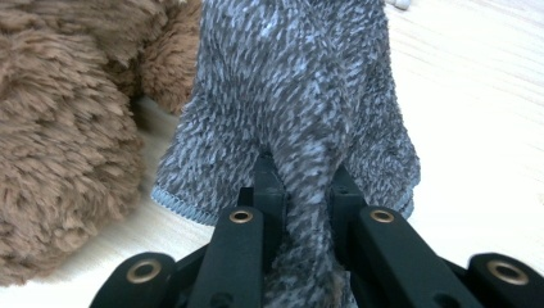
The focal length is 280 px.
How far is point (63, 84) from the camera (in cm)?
10.8
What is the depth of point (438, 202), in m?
0.172
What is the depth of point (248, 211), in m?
0.073
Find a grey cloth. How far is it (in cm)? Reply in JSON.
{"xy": [302, 116], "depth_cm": 8.3}
